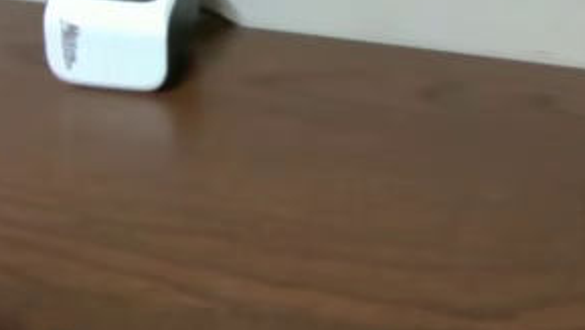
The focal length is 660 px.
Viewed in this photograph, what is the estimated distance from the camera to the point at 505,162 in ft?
1.43

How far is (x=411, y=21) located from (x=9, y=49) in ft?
1.08

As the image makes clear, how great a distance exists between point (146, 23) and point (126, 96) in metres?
0.06

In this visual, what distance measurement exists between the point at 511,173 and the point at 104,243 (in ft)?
0.83

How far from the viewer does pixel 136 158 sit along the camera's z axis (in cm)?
43.6

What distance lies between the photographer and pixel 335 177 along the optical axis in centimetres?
42.0

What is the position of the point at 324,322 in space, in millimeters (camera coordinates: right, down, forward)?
(17, 75, 318)

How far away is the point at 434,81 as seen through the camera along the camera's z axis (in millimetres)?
539

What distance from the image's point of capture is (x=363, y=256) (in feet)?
1.18

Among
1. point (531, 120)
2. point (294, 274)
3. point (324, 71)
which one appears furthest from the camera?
point (324, 71)

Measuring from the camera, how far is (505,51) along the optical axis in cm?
57.3

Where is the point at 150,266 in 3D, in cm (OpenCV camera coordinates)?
(-7.0, 5.1, 35.3)

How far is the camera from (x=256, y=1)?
0.60 meters

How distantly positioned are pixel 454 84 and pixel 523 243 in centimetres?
20.6

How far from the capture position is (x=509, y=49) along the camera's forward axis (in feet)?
1.87

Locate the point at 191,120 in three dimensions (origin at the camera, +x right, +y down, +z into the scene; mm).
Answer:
(-68, -32, 479)

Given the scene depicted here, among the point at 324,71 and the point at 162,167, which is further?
the point at 324,71

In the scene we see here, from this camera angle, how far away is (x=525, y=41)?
0.56 metres

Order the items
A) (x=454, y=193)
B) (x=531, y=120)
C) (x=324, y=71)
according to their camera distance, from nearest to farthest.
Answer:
(x=454, y=193), (x=531, y=120), (x=324, y=71)

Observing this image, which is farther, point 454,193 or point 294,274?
point 454,193

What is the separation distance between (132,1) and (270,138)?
139 mm

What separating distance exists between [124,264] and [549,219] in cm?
24.2
